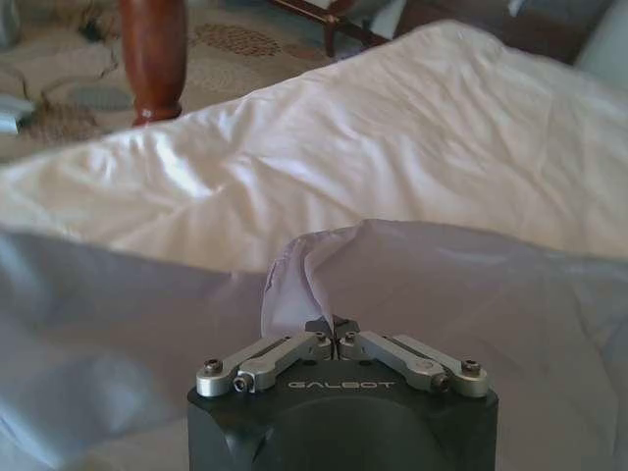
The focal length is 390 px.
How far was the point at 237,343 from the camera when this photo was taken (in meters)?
0.25

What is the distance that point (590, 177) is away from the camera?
63.0 centimetres

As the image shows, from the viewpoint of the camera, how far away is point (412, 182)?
1.552 feet

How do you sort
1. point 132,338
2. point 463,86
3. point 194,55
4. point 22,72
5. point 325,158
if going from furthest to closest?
point 194,55 → point 22,72 → point 463,86 → point 325,158 → point 132,338

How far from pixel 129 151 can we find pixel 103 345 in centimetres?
24.9

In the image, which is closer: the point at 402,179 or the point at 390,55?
the point at 402,179

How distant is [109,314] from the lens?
8.56 inches

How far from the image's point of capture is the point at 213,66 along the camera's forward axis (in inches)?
86.27

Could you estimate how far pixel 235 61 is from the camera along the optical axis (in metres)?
2.32

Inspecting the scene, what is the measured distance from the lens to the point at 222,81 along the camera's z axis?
6.776ft

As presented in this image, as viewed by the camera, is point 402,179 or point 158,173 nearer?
point 158,173

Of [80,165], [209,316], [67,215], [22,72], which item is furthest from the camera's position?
[22,72]

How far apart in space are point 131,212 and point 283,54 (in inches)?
101.70

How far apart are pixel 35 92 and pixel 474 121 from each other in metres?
1.72

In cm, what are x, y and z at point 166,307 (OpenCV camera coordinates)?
(-9.1, 4.4, 24.3)

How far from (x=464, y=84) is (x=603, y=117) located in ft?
1.35

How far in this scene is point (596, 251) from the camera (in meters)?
0.47

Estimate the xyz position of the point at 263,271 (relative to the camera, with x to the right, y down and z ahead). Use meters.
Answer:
(-0.037, 0.027, 0.309)

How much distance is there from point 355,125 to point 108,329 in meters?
0.42

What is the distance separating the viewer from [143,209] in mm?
340

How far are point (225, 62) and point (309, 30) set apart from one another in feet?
3.98

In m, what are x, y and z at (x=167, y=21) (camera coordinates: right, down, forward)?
(-0.207, -0.316, 0.554)

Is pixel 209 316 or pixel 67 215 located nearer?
pixel 209 316
